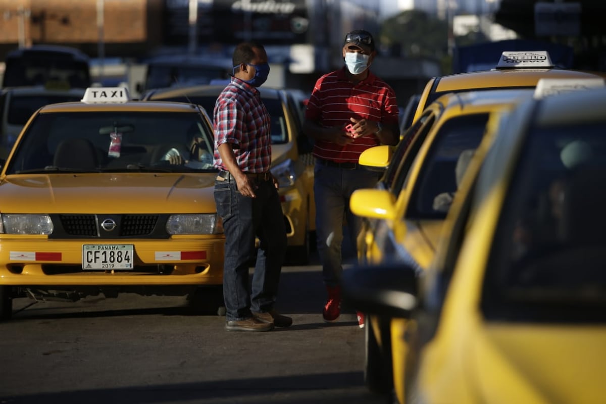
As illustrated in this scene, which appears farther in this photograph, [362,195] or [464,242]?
[362,195]

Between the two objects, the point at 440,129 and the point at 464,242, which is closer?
the point at 464,242

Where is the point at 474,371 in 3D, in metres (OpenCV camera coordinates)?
(0.39, 0.39, 5.52)

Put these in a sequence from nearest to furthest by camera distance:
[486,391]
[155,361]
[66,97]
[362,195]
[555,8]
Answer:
1. [486,391]
2. [362,195]
3. [155,361]
4. [66,97]
5. [555,8]

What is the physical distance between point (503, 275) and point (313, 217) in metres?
16.7

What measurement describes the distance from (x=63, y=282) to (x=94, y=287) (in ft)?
0.71

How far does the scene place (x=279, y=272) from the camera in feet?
51.7

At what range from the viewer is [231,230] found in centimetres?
1521

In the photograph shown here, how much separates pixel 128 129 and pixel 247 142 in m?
3.81

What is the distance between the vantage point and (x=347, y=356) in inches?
544

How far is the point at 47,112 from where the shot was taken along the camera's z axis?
18641 mm

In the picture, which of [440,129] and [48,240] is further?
[48,240]

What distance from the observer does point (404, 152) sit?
1216 centimetres

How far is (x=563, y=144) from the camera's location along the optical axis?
24.3 ft

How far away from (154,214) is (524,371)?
10450 millimetres

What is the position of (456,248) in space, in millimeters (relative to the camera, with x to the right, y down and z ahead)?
(434, 132, 6793)

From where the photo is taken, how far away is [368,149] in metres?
14.0

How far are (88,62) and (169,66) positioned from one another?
1803 centimetres

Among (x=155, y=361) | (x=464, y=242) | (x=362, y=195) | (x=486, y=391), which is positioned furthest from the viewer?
(x=155, y=361)

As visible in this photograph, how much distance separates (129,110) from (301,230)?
3.46 m

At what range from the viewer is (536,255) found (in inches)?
250

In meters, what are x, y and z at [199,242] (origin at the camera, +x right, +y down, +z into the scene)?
(-0.68, 0.26, 15.78)

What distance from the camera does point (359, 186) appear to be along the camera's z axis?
15.7 meters
